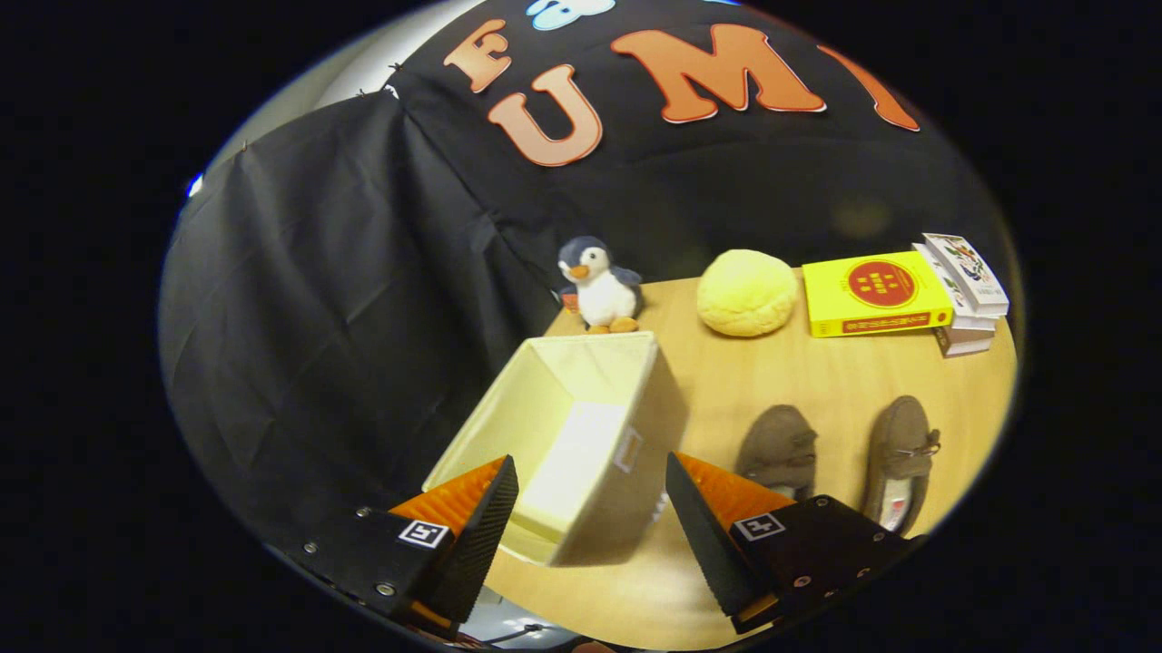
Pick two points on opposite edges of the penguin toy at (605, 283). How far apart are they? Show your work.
Physical span ~ 13.3 cm
Edge pixels: (574, 295), (636, 273)
Span in the image = sqrt((636 - 574)**2 + (295 - 273)**2) = 66 px
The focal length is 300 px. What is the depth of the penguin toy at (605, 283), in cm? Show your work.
Distance = focal length * physical span / span in the image = 300 * 13.3 / 66 = 60.5 cm
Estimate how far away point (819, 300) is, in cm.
37.4
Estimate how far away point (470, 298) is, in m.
0.958
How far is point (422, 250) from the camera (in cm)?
83.0
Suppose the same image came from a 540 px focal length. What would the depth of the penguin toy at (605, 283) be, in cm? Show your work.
Distance = focal length * physical span / span in the image = 540 * 13.3 / 66 = 108.8 cm
